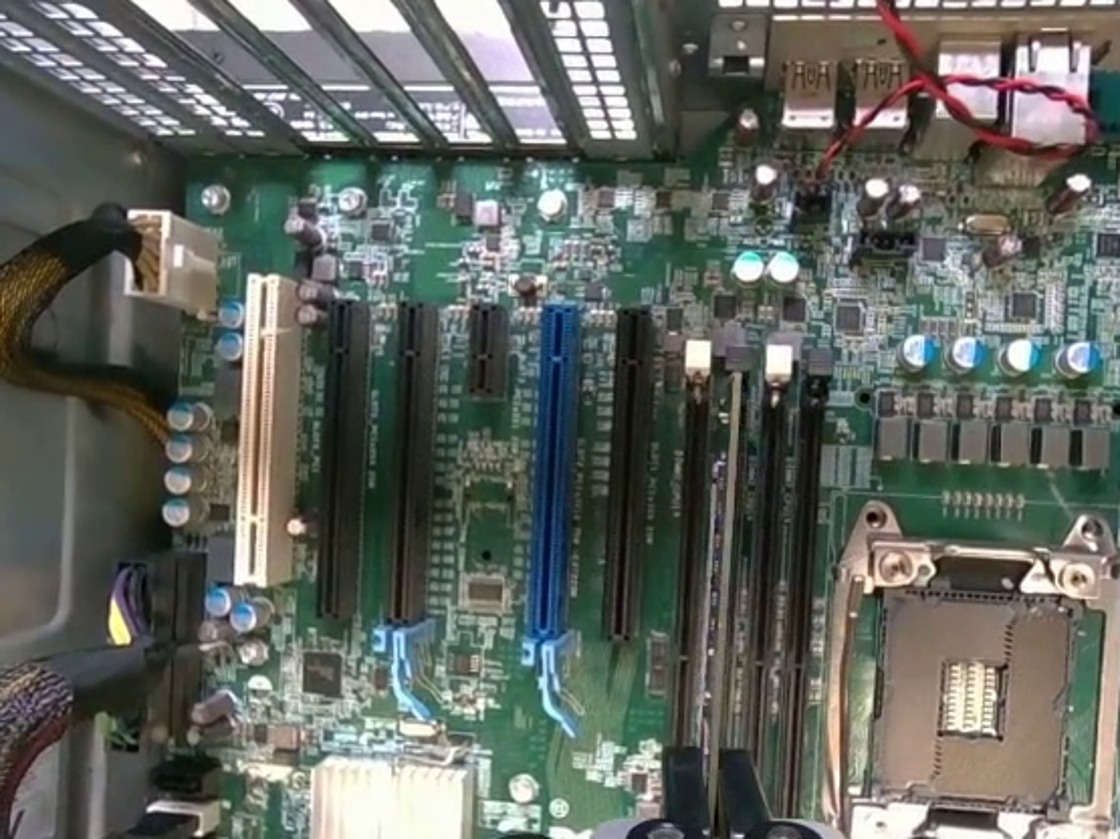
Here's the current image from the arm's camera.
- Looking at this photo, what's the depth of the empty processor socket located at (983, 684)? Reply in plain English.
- The empty processor socket located at (983, 684) lies at roughly 21.4 cm from the camera.
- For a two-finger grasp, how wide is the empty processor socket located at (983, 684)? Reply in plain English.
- To grasp the empty processor socket located at (983, 684), the gripper must open about 4.9 cm.
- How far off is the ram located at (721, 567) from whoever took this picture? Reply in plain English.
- Looking through the camera, the ram located at (721, 567) is about 21.6 cm away.
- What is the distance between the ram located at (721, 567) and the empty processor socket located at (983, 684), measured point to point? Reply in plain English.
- In the real scene, the ram located at (721, 567) and the empty processor socket located at (983, 684) are separated by 7.8 cm, point to point.
